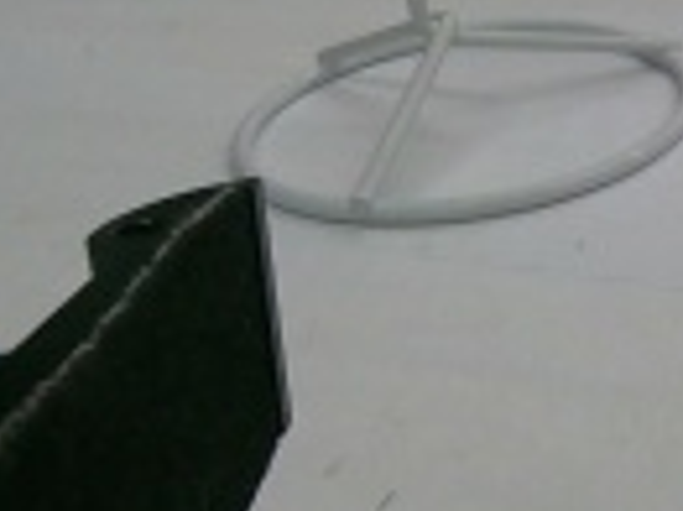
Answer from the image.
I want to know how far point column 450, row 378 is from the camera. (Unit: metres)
~0.227 m
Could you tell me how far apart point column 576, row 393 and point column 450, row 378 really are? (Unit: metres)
~0.026 m
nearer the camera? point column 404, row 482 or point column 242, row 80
point column 404, row 482
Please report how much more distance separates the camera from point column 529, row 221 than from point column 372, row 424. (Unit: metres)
~0.055 m
